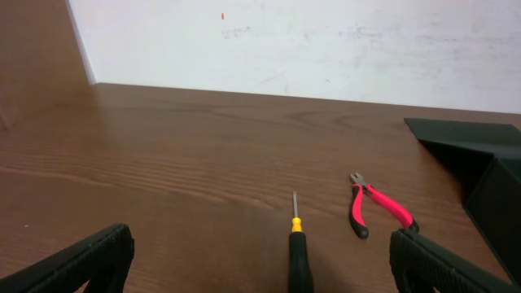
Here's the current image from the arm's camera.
Depth check: is the pliers located at [362, 188] closer to or farther from the camera than the screwdriver located at [301, 279] is? Answer closer or farther.
Answer: Farther.
Tell me if the screwdriver located at [301, 279] is on the right or left side of the gripper as shown in the photo.
Answer: Right.
Compared with the pliers located at [362, 188], is the screwdriver located at [301, 279] down or up in the picture?
Answer: Down.
